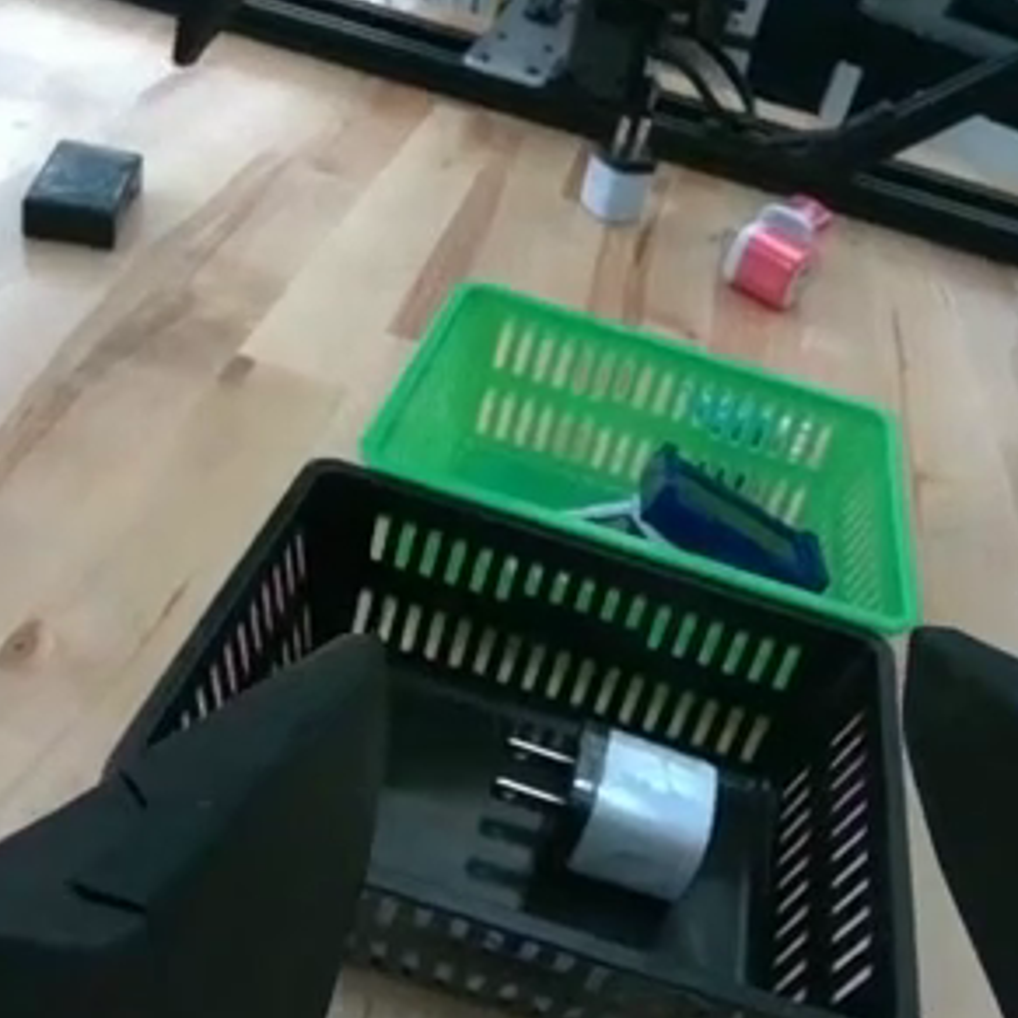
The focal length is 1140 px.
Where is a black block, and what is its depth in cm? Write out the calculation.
Pixel: (85, 187)
Endpoints: (31, 185), (128, 203)
Apparent span = √((128 − 31)² + (203 − 185)²) = 99 px
Actual span ≈ 3.7 cm
Distance from the camera = focal length × actual span ÷ apparent span = 1140 × 3.7 ÷ 99 = 42.6 cm
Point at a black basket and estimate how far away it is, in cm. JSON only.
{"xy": [550, 634], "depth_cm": 29.3}
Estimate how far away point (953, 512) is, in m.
0.443
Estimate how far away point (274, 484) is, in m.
0.358
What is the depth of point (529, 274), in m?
0.516
